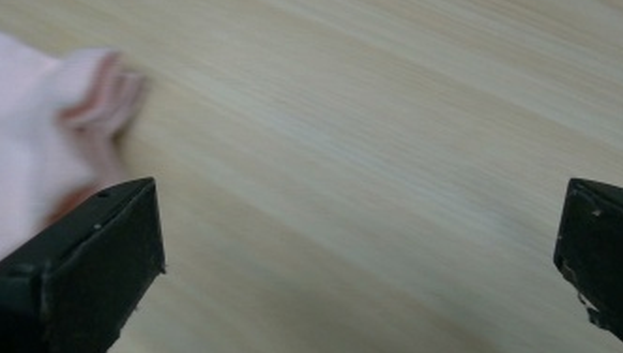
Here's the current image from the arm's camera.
### Depth of point [406, 312] from the viewer in inches?
The distance from the camera to point [406, 312] is 4.9 in.

### What's the spatial distance between point [410, 136] and point [406, 312] in inches?
Point [406, 312] lies at a distance from point [410, 136] of about 2.4 in.

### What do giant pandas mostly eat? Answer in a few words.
Mostly bamboo

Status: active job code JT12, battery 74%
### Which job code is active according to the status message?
The active job code is JT12.

### Q: distance between point [379, 17] and the pink cloth near [0, 154] in inches?
The direct distance between point [379, 17] and the pink cloth near [0, 154] works out to 6.2 in.

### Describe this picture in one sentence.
Two dark gripper fingers reach in from the sides over a light wood-grain surface, with a blurry piece of folded pink fabric at the left.

### Please verify whether the lens is less than 10 in from the pink cloth near [0, 154]. (Y/N)
Y

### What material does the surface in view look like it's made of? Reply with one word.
Wood

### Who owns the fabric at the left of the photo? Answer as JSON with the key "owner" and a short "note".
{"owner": null, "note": "The photo can't show who owns it."}

